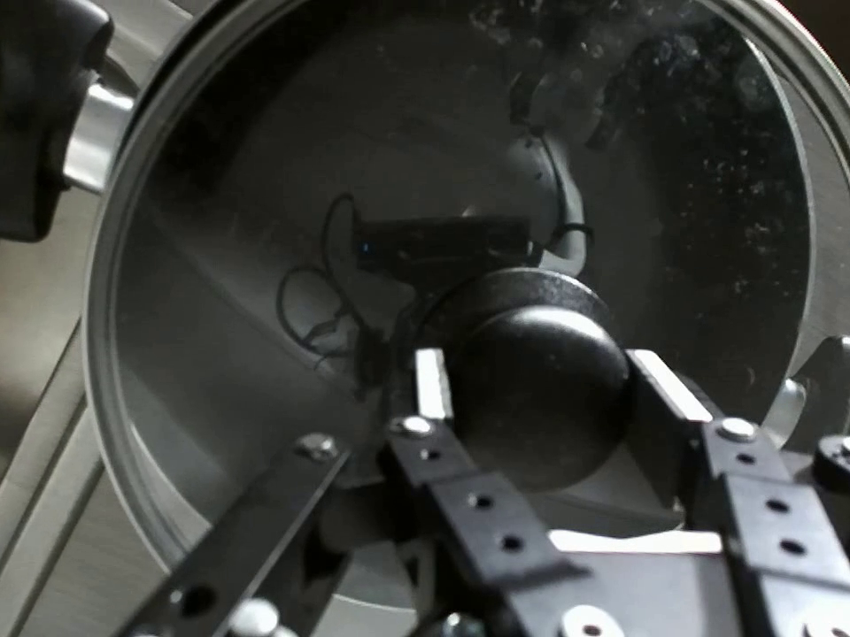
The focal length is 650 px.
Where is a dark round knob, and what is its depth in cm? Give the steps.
Position in the image: (544, 408)
Opposite edges: (529, 307), (555, 488)
Apparent size = sqrt((555 - 529)^2 + (488 - 307)^2) = 183 px
Real size: about 4.5 cm
Distance from the camera = focal length * real size / apparent size = 650 * 4.5 / 183 = 16.0 cm
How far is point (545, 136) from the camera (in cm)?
20.2
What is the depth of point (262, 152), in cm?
19.7
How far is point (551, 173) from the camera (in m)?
0.20
